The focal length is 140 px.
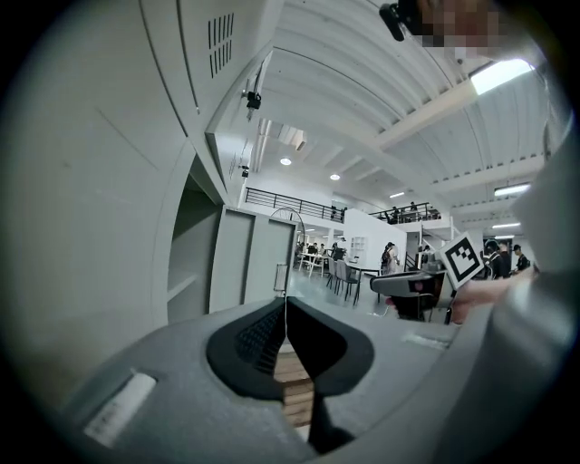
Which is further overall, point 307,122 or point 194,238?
point 307,122

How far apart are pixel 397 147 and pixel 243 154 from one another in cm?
223.1

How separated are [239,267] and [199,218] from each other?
0.18 m

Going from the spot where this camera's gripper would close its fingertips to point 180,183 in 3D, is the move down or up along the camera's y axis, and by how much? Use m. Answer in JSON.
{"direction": "up", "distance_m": 0.101}

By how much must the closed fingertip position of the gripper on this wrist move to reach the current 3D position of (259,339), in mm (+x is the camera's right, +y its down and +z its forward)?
(-24, 10, -45)

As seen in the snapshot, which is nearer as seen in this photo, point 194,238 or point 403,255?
point 194,238

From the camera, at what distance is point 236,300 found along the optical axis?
0.37 metres

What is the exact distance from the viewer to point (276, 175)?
5.92 meters

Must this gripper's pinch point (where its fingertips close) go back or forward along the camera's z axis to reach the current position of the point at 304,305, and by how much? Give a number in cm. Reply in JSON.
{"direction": "back", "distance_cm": 2.5}

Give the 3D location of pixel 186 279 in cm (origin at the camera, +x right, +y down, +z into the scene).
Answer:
(-24.5, 12.2, 27.6)

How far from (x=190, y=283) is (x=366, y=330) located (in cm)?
38.9

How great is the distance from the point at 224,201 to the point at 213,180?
0.440 ft

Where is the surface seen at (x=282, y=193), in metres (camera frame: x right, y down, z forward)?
(-0.235, -1.622, 6.026)

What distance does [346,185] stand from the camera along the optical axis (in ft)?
18.24

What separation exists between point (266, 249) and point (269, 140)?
17.980 ft

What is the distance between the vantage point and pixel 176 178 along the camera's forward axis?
0.10 metres

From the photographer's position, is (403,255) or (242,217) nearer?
(242,217)

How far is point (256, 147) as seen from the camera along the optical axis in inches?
195.47

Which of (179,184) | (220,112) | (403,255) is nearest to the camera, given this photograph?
(179,184)

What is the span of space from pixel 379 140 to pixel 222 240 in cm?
223.3

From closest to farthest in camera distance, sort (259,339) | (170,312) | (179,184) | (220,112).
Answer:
(259,339) → (179,184) → (220,112) → (170,312)

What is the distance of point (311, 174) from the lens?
5.69 metres

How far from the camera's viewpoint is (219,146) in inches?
7.14

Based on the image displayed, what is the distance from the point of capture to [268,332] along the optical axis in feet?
0.24

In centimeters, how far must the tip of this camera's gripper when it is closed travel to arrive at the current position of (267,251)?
33.2

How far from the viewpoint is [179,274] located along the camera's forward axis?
30.1cm

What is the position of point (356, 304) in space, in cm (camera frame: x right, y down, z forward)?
(142.6, 154.3, 244.8)
